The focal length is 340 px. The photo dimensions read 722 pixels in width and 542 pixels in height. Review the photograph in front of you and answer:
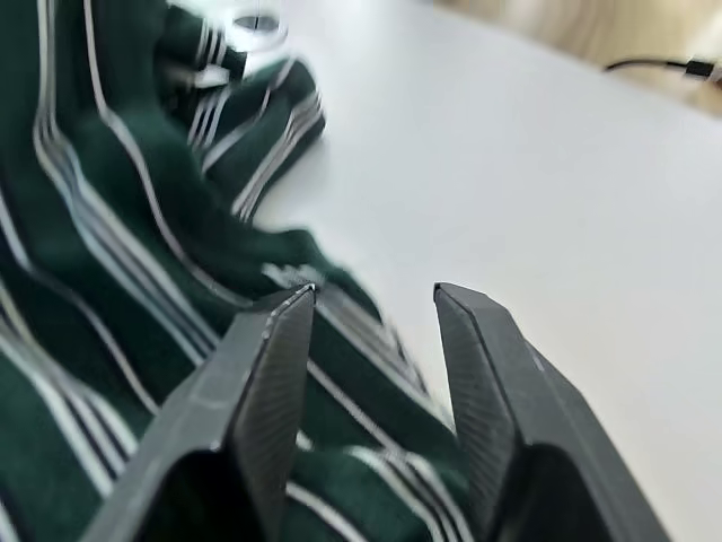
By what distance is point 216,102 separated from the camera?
0.174 m

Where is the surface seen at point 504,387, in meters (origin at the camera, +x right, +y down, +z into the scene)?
(0.023, 0.017, 0.058)

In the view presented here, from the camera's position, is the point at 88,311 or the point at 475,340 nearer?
the point at 475,340

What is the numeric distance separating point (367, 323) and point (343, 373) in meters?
0.020

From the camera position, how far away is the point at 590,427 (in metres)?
0.055

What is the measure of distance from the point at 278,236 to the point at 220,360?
0.086 m

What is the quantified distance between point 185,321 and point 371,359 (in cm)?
6.5

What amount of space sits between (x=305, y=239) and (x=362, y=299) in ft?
0.119

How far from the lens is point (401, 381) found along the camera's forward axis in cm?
11.9

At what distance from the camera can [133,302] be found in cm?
11.6

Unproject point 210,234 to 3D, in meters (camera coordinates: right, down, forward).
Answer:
(-0.061, -0.021, 0.136)

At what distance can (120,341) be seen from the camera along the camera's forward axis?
4.40 inches

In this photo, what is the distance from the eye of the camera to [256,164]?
0.534ft

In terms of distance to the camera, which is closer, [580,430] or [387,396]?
[580,430]

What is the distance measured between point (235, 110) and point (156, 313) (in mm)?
113

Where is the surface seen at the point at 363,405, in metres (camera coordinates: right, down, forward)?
(0.000, 0.039, 0.115)

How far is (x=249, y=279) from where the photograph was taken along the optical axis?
0.428 ft

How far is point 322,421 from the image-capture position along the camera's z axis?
111mm

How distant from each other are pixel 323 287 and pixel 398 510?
0.076m

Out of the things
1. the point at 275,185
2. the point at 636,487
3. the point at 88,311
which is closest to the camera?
the point at 636,487

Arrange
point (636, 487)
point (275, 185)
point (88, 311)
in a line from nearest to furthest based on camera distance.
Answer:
point (636, 487)
point (88, 311)
point (275, 185)

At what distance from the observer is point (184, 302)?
119 mm
